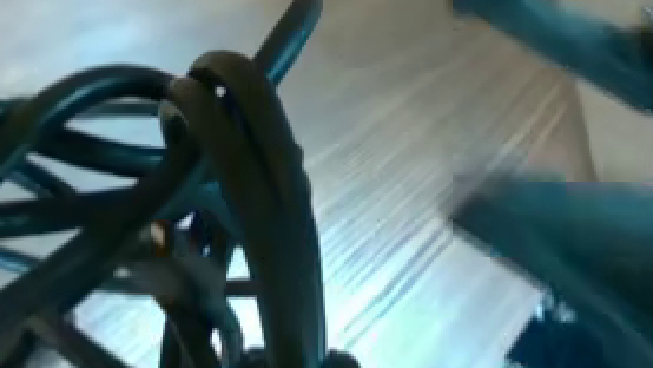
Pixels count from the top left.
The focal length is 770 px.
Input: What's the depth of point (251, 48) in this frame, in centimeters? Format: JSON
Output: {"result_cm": 47.9}
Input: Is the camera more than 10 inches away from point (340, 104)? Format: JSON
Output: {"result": true}
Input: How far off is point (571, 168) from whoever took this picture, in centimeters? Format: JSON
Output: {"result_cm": 85.7}
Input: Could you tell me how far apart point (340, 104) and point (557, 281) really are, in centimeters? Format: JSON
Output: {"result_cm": 40.5}
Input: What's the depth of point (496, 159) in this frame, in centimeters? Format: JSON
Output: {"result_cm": 72.3}
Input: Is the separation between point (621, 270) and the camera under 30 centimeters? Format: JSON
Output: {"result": true}
